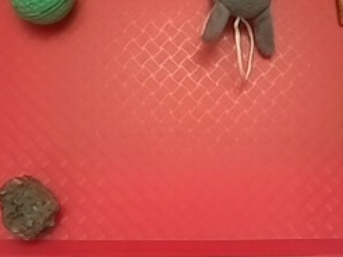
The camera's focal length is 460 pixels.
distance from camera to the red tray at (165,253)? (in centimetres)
28.2 centimetres

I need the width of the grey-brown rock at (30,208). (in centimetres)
3.6 centimetres

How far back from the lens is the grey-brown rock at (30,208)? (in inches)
11.0 inches

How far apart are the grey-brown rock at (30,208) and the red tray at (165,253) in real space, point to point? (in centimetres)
8.7 centimetres

